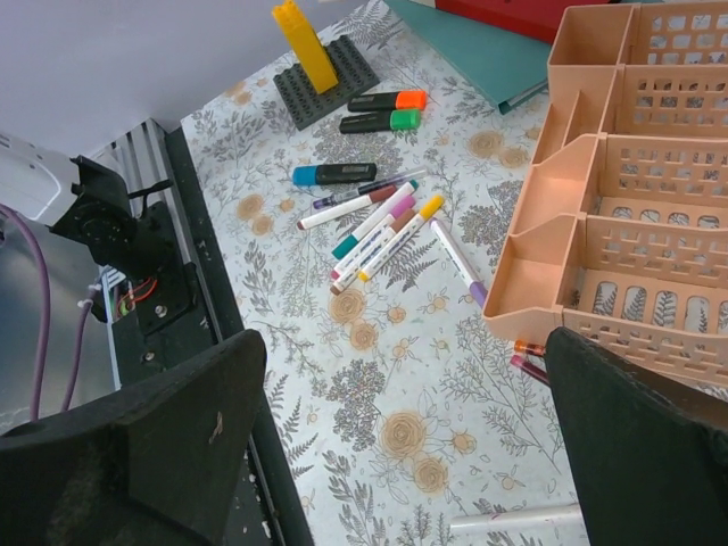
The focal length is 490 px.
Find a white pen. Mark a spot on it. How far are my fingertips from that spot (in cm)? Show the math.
Where the fingertips would meet: at (404, 339), depth ~ 14.9 cm
White pen: at (428, 211), depth ~ 52.5 cm
Ahead = object depth - fingertip depth = 52.5 - 14.9 = 37.6 cm
Right of the fingertips ~ 2.3 cm
Down from the fingertips ~ -9.0 cm
Straight-line distance = sqrt(ahead**2 + right**2 + down**2) = sqrt(37.6**2 + 2.3**2 + (-9.0)**2) = 38.7 cm
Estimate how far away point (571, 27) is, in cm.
48.9
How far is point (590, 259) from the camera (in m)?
0.427
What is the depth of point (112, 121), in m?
0.774
